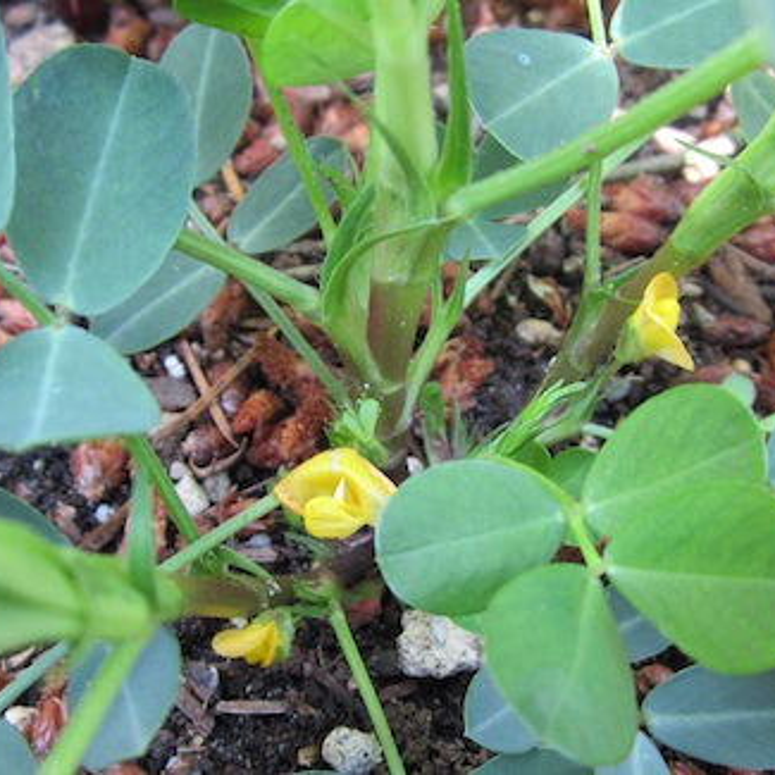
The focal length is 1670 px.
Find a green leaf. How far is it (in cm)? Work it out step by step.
Location: (98, 175)
Edge pixels: (84, 313), (110, 48)
Size in the image = √((110 − 84)² + (313 − 48)²) = 266 px
Actual size ≈ 3.1 cm
Depth = focal length × actual size / size in the image = 1670 × 3.1 / 266 = 19.5 cm
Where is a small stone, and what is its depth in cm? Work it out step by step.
Location: (437, 647)
Edge pixels: (399, 637), (482, 659)
Size in the image = √((482 − 399)² + (659 − 637)²) = 86 px
Actual size ≈ 1.2 cm
Depth = focal length × actual size / size in the image = 1670 × 1.2 / 86 = 23.3 cm
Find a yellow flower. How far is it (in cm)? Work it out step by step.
Location: (335, 492)
Edge pixels: (277, 494), (394, 490)
Size in the image = √((394 − 277)² + (494 − 490)²) = 117 px
Actual size ≈ 1.4 cm
Depth = focal length × actual size / size in the image = 1670 × 1.4 / 117 = 20.0 cm
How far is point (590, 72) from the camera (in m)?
0.22
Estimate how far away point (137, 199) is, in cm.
19.4
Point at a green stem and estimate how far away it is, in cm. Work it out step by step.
Location: (611, 132)
Edge pixels: (449, 218), (764, 48)
Size in the image = √((764 − 449)² + (218 − 48)²) = 358 px
Actual size ≈ 3.7 cm
Depth = focal length × actual size / size in the image = 1670 × 3.7 / 358 = 17.3 cm
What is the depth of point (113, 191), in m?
0.20
